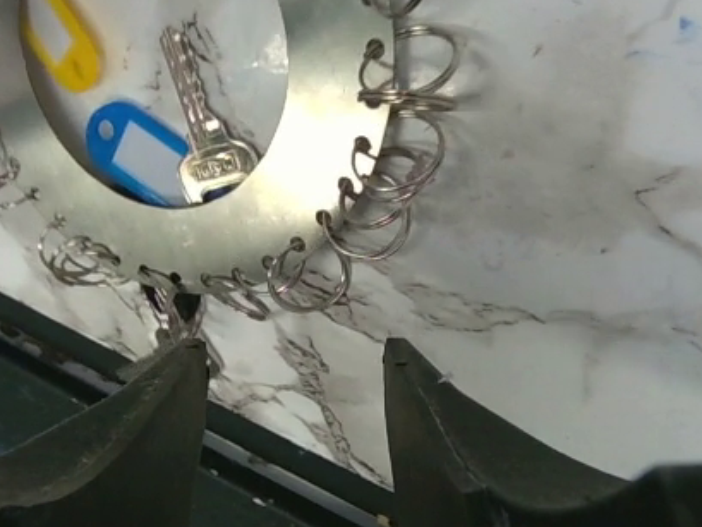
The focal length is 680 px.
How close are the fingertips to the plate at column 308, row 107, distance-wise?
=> The fingertips are 6.3 centimetres from the plate at column 308, row 107.
